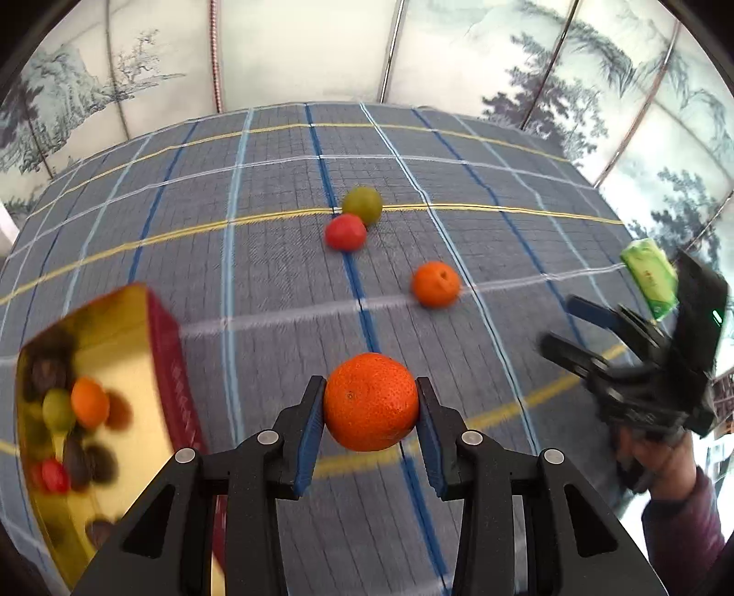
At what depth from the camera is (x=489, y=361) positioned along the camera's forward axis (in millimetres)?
208

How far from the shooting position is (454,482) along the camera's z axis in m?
0.06

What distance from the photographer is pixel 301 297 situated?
0.21m

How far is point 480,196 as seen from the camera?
324 millimetres

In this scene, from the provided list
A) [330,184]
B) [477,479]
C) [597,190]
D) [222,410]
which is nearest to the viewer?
[477,479]

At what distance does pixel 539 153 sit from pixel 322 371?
2.137 feet

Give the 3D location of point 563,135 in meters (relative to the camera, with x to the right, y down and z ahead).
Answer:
(0.723, -0.649, 0.702)

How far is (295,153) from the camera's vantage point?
12.36 inches

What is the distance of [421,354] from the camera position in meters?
0.20

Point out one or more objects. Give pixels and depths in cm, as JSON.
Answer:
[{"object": "green fruit", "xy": [363, 205], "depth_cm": 23.6}, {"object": "red fruit", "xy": [345, 232], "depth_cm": 22.2}, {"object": "smaller orange", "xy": [435, 283], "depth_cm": 20.6}, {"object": "plaid cloth", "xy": [275, 257], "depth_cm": 22.9}, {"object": "large orange", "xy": [370, 401], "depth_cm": 9.3}, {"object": "gold-lined red tin", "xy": [152, 349], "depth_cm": 12.6}]

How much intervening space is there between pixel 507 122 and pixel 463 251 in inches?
32.75

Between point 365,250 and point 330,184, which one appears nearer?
point 365,250

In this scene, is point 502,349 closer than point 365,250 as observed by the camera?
Yes

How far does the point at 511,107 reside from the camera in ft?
2.18

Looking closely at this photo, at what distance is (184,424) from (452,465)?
0.477 ft

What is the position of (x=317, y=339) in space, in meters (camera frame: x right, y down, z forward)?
(-0.036, 0.021, 0.198)

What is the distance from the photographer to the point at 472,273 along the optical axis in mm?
252

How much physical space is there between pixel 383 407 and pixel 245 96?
0.89m
